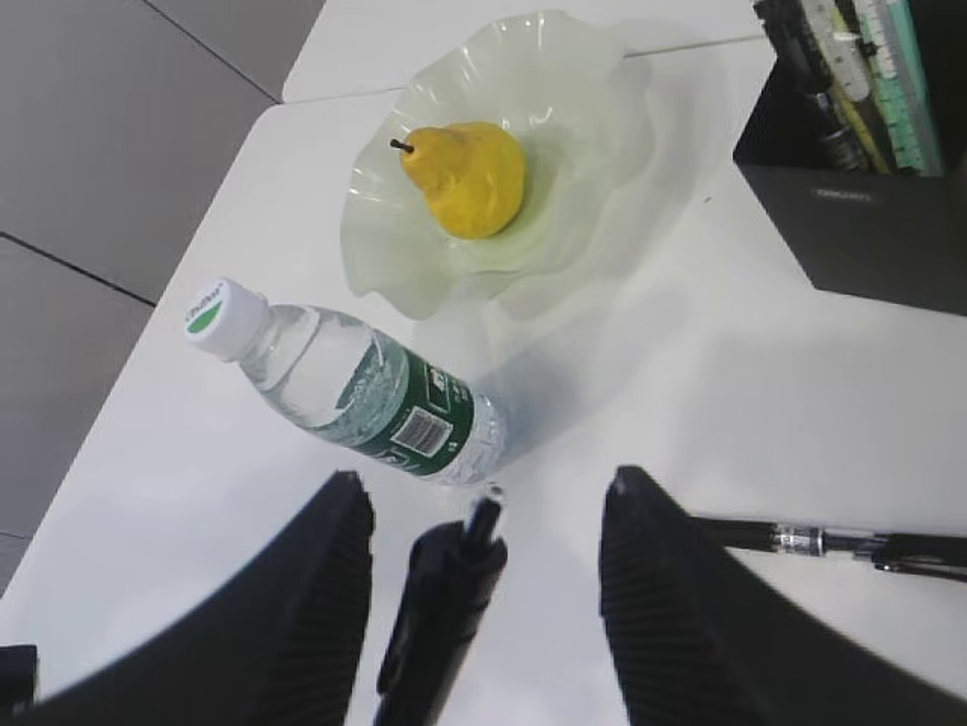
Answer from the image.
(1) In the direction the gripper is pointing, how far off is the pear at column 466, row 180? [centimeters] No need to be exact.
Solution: around 35 cm
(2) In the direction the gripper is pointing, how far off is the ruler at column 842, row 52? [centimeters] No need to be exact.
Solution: around 19 cm
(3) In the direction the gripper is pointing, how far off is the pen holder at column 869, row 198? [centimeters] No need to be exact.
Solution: around 14 cm
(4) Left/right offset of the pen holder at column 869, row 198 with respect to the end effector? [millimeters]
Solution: right by 133 mm
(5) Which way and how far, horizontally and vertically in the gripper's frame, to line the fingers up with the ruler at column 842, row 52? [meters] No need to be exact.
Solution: right by 0.14 m, up by 0.05 m
